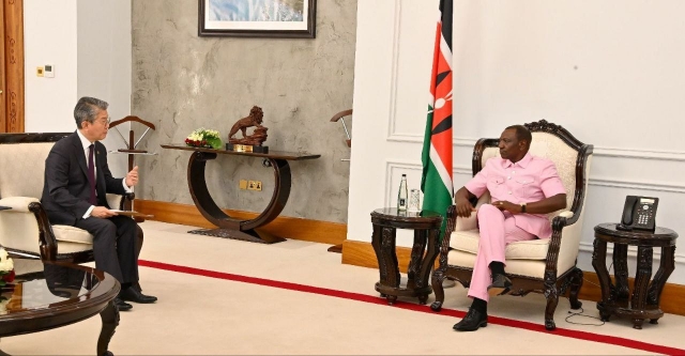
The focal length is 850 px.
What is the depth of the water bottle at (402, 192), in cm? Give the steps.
Edges: (403, 173), (402, 211)
Physical size parallel to the image plane ≈ 24.1 cm
Size in pixels = √((403 − 402)² + (211 − 173)²) = 38 px
Depth = focal length × physical size / size in pixels = 850 × 24.1 / 38 = 539.1 cm
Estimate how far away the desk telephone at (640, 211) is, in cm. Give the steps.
Edges: (616, 226), (656, 226)
Physical size parallel to the image plane ≈ 23.1 cm
Size in pixels = 656 − 616 = 40 px
Depth = focal length × physical size / size in pixels = 850 × 23.1 / 40 = 490.9 cm
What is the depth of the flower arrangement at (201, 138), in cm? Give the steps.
Edges: (184, 139), (222, 143)
Physical size parallel to the image plane ≈ 33.2 cm
Size in pixels = √((222 − 184)² + (143 − 139)²) = 38 px
Depth = focal length × physical size / size in pixels = 850 × 33.2 / 38 = 742.6 cm
